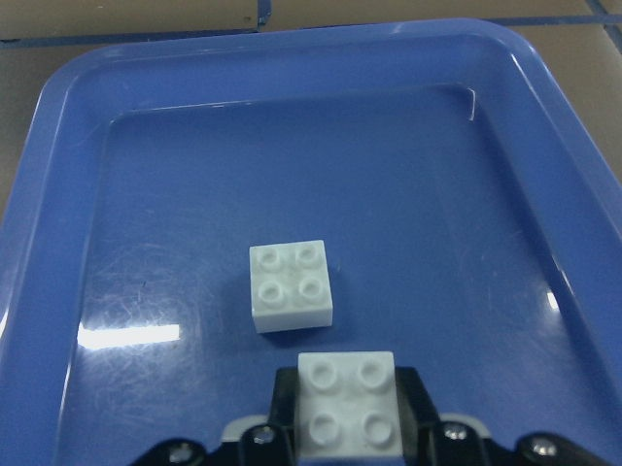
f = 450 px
How much is the distance from the surface at (505, 40) to the surface at (206, 75) (metres)?
0.170
what is distance of the surface at (506, 223) to the camera
In metres, please.
0.222
Tell me the depth offset from the surface at (505, 40) to the surface at (71, 31). In metres, please.
0.060
What's the camera depth reading for the surface at (603, 359) (metres)?
0.183
Which is further off, the surface at (122, 318) or the surface at (206, 75)?
surface at (206, 75)
